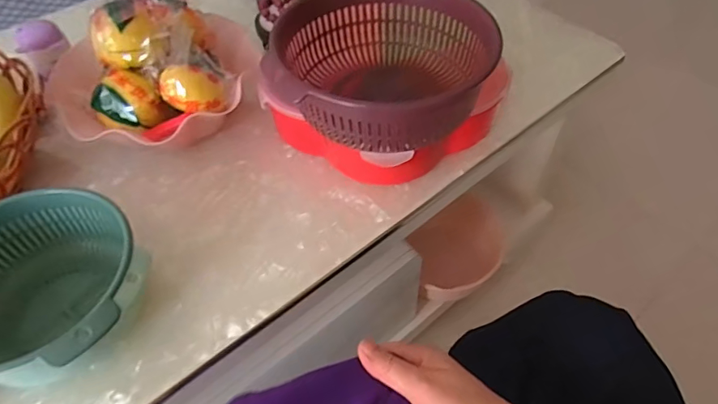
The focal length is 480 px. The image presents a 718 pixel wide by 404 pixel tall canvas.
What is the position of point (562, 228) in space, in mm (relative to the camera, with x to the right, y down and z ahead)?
(418, 55, 955)

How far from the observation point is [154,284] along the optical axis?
0.457 metres

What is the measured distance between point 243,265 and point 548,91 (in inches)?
16.83

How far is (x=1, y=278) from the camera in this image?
439 mm

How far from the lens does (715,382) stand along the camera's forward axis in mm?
1061

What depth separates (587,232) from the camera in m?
0.949

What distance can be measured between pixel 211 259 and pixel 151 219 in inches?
3.37

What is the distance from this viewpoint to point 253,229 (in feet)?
1.602

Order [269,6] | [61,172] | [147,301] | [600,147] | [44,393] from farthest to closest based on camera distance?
1. [600,147]
2. [269,6]
3. [61,172]
4. [147,301]
5. [44,393]

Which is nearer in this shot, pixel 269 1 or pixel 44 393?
pixel 44 393

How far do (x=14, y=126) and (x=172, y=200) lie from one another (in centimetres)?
15.1

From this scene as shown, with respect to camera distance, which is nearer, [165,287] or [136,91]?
[165,287]

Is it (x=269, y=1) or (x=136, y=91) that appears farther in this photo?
(x=269, y=1)

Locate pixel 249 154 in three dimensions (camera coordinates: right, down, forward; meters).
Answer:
(-0.126, -0.055, 0.558)

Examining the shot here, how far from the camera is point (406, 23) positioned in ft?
1.749

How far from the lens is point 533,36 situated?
2.029 feet

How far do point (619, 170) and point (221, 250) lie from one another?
2.612ft

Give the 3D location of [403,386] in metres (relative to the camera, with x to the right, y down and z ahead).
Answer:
(0.032, 0.131, 0.331)

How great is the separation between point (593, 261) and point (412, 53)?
0.657m

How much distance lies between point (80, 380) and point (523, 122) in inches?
20.78

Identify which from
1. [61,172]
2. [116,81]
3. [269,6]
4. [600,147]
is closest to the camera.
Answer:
[116,81]

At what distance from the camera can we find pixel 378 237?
48.1 cm

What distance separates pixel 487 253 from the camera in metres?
0.859
